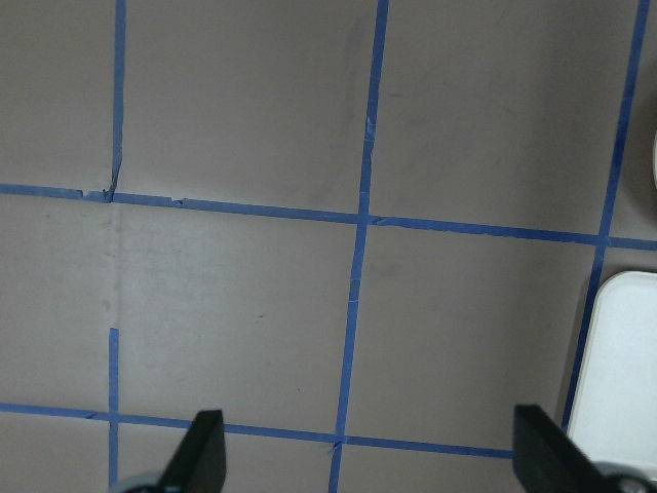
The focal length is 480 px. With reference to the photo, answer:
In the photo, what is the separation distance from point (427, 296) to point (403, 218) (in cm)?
8.4

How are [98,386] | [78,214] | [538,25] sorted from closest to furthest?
1. [538,25]
2. [78,214]
3. [98,386]

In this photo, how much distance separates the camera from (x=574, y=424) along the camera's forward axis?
0.505m

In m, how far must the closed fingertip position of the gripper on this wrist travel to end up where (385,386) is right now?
0.361

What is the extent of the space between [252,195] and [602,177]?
34.2cm

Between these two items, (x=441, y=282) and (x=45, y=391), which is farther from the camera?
(x=45, y=391)

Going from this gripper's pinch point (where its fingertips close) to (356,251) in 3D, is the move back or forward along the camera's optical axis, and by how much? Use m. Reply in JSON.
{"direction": "forward", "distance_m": 0.321}

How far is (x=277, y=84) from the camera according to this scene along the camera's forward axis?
1.488 ft

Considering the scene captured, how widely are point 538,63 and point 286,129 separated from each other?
0.799 ft

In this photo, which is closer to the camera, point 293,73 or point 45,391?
point 293,73

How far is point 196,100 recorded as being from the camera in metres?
0.458

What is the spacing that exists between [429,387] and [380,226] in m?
0.180

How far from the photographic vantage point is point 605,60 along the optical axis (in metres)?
0.442

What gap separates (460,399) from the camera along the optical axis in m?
0.506

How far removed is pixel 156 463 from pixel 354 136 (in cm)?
41.5

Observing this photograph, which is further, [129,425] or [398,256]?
[129,425]

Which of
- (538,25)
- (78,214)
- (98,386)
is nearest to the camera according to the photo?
(538,25)

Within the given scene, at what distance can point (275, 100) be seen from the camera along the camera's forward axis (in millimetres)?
456

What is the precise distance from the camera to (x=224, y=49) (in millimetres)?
449

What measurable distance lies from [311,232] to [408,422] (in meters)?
0.230

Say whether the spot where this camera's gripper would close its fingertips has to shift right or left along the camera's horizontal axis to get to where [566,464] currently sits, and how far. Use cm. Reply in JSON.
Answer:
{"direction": "right", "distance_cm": 4.3}

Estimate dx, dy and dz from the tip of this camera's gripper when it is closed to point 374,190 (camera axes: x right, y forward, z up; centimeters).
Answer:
(3.1, 30.9, 11.3)

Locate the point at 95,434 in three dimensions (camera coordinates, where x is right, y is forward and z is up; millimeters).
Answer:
(-258, 524, -208)

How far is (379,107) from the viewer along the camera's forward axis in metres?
0.455

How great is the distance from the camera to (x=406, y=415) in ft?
1.678

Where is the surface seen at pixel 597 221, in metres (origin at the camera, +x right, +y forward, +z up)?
(0.263, 0.469, 0.025)

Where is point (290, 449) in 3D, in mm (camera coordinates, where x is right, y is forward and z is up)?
(-44, 522, -222)
